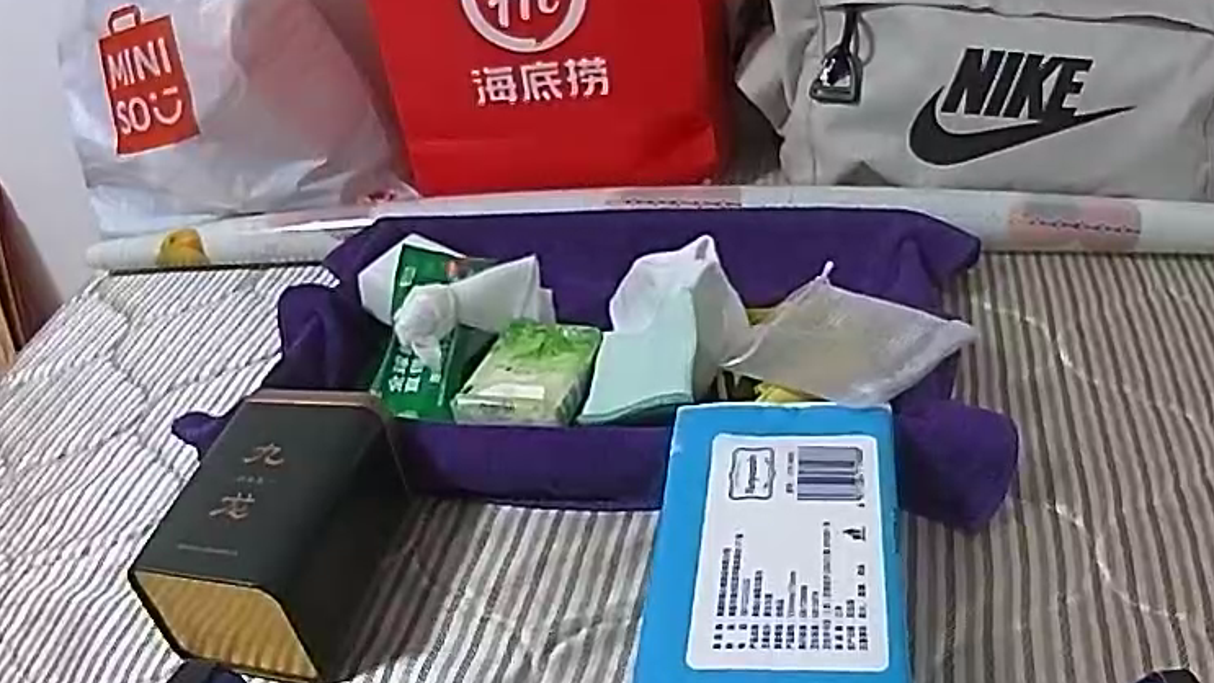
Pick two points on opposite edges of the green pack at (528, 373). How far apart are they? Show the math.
Actual size ≈ 6.0 cm
Opposite edges: (473, 371), (588, 377)
Size in the image = √((588 - 473)² + (377 - 371)²) = 115 px
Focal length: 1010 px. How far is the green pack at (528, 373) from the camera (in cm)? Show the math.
Depth = focal length · actual size / size in the image = 1010 · 6.0 / 115 = 52.7 cm
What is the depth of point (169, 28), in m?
0.585
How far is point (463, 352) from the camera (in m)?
0.522
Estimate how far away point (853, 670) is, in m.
0.302
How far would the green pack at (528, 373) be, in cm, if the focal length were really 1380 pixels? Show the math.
Depth = focal length · actual size / size in the image = 1380 · 6.0 / 115 = 72.0 cm
